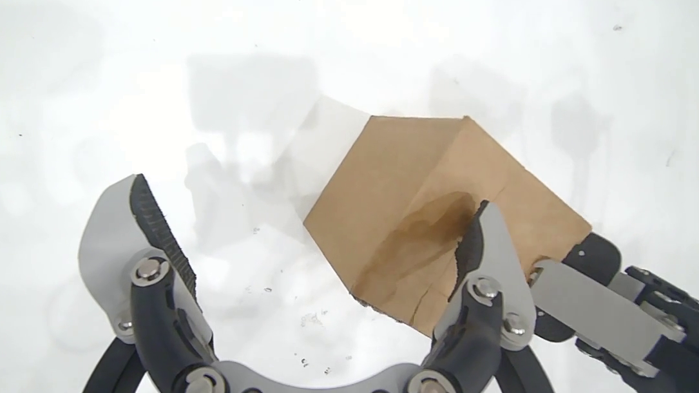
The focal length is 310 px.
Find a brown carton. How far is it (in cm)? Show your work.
Pixel: (390, 220)
Edges: (366, 303), (503, 149)
Apparent size = √((503 - 366)² + (303 - 149)²) = 206 px
Physical size ≈ 8.0 cm
Distance from the camera = focal length × physical size / apparent size = 310 × 8.0 / 206 = 12.0 cm
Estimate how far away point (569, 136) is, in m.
0.235
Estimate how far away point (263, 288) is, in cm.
19.4
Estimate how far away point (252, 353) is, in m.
0.204
